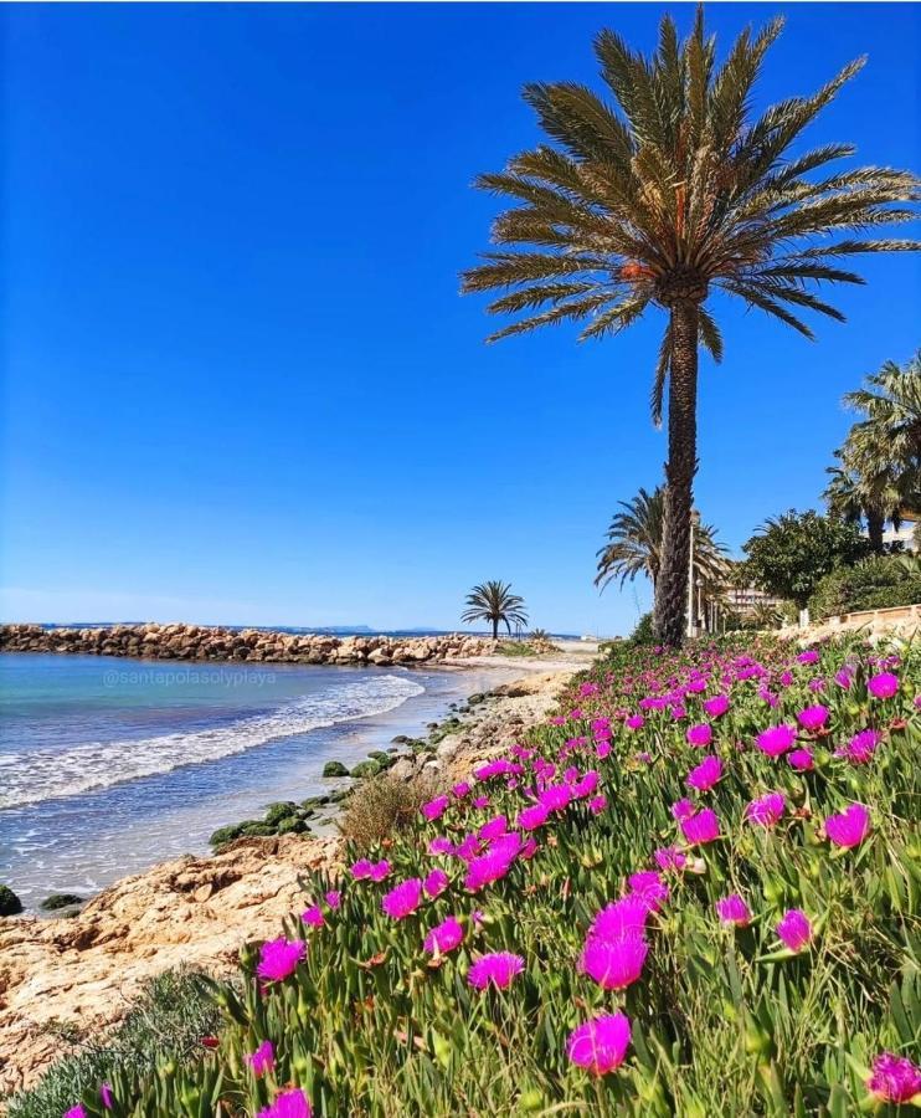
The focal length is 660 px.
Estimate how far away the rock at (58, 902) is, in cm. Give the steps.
Opposite edges: (39, 906), (82, 897)
True size ~ 39.3 cm
Size in pixels = sqrt((82 - 39)**2 + (906 - 897)**2) = 44 px
Distance = focal length * true size / size in pixels = 660 * 39.3 / 44 = 589.5 cm
